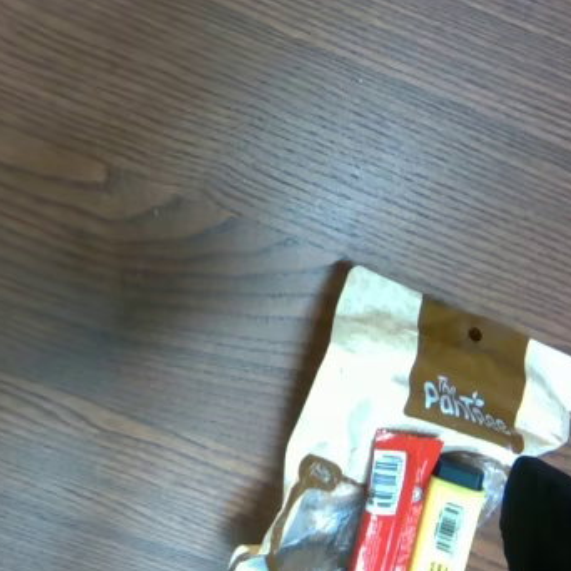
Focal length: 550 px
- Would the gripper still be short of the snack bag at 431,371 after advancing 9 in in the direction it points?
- No
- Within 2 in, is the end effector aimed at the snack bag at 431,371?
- No
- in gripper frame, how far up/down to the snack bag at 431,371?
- Down: 3.0 in
